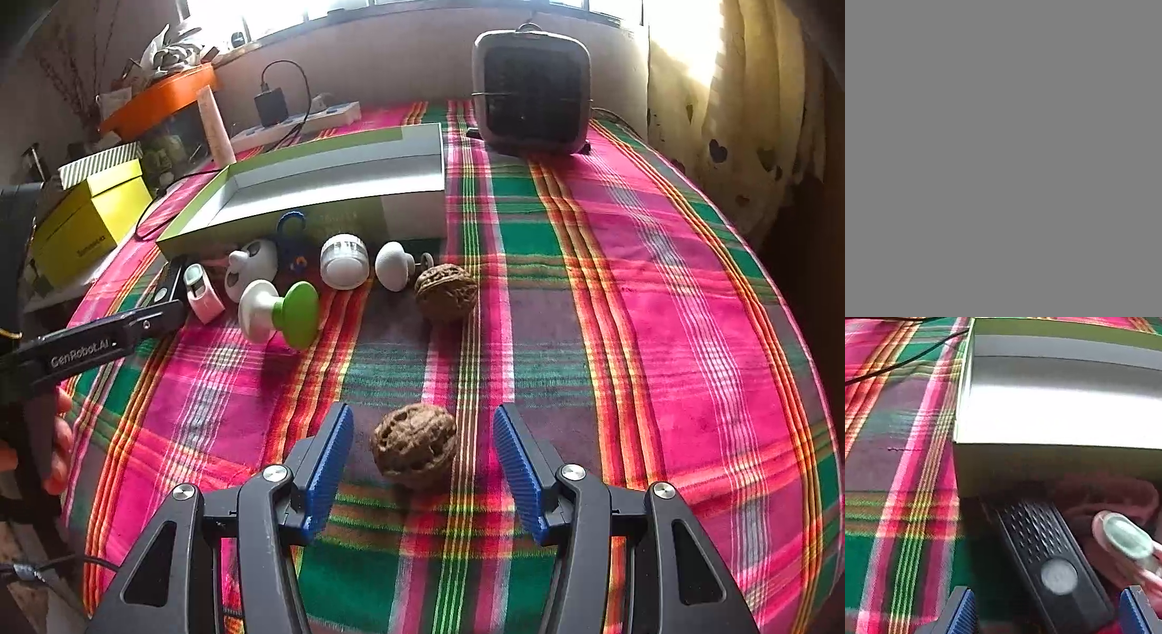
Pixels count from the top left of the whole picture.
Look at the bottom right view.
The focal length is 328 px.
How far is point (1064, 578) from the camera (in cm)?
11.3
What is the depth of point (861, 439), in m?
0.171
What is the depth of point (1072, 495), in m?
0.150
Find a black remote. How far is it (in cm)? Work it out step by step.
Pixel: (1055, 569)
Edge pixels: (1023, 580), (1079, 547)
Size in pixels = √((1079 − 1023)² + (580 − 547)²) = 65 px
True size ≈ 2.4 cm
Depth = focal length × true size / size in pixels = 328 × 2.4 / 65 = 12.1 cm
